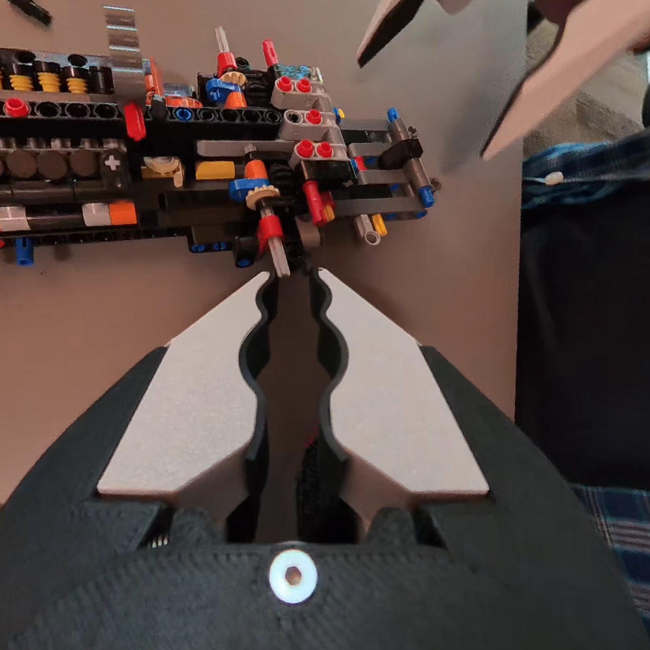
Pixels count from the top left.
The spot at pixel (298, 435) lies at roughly 6.4 inches from the camera.
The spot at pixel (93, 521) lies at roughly 2.3 inches from the camera.
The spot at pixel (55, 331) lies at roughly 5.2 inches from the camera.
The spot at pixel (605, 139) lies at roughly 64.0 inches from the camera.
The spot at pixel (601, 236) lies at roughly 8.9 inches from the camera.
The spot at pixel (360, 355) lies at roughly 3.7 inches from the camera.
